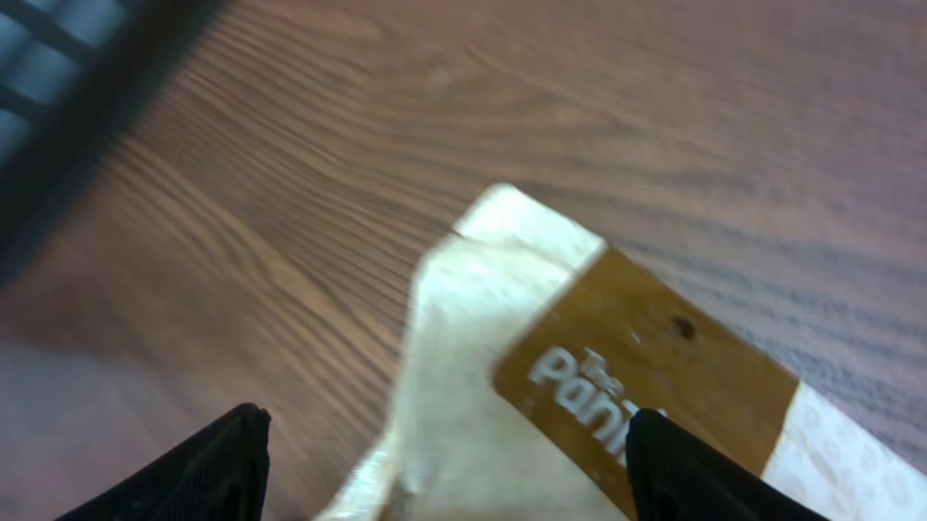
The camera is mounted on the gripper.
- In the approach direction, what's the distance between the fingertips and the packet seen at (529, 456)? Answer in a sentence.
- The approach-axis offset between the TCP and the packet seen at (529, 456) is 4.3 centimeters.
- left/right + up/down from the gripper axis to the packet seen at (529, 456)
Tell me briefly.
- Go 2.3 centimeters right and 5.4 centimeters down.
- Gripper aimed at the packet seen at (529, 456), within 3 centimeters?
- No
